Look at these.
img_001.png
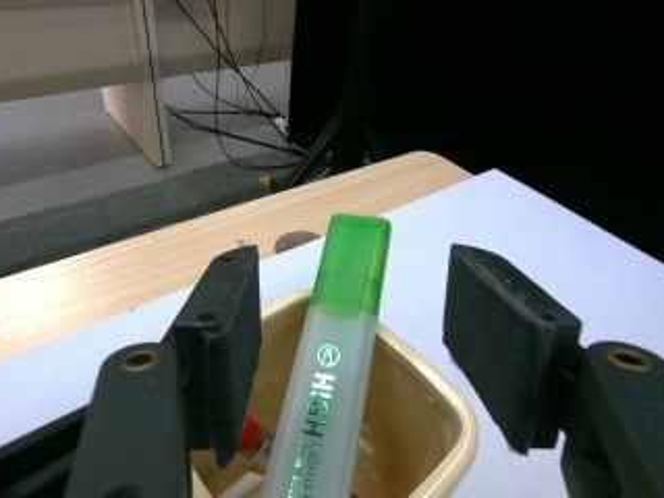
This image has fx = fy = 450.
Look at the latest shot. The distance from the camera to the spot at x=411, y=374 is 15 cm.
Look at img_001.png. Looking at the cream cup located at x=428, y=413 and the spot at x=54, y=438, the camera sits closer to the spot at x=54, y=438.
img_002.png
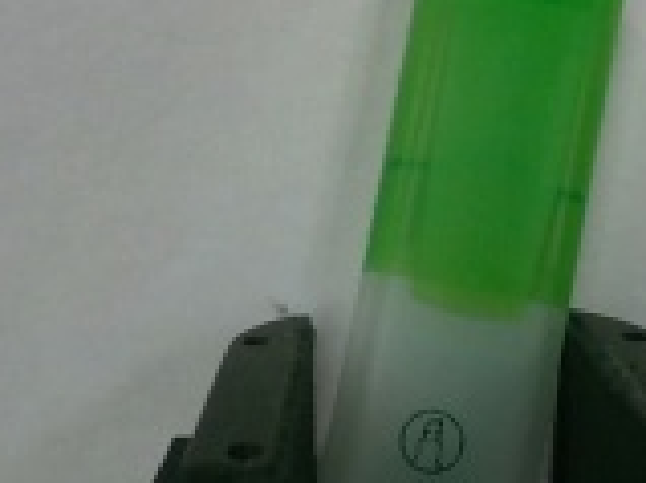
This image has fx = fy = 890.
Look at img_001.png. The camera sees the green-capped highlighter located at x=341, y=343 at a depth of 13 cm.
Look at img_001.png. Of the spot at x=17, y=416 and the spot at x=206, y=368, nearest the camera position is the spot at x=206, y=368.
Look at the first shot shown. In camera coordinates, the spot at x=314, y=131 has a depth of 160 cm.
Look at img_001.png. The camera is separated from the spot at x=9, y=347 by 28 cm.
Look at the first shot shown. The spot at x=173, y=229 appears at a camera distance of 39 cm.
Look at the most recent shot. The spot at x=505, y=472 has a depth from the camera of 9 cm.
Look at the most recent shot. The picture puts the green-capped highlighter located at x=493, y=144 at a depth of 10 cm.
